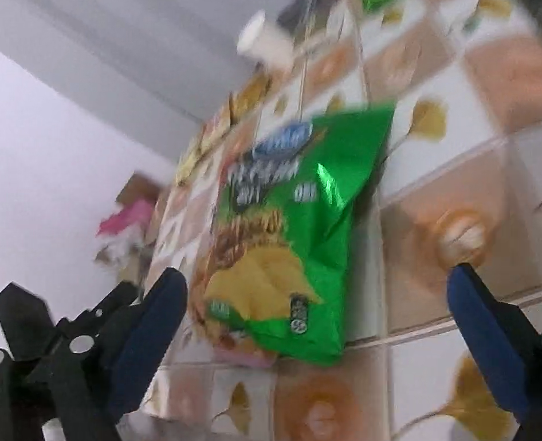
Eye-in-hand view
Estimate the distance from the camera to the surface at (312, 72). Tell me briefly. The surface at (312, 72) is at a depth of 45.7 centimetres.
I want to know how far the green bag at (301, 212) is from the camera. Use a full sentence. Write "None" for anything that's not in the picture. Looking through the camera, the green bag at (301, 212) is about 23.9 centimetres away.
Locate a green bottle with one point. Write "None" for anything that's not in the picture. None
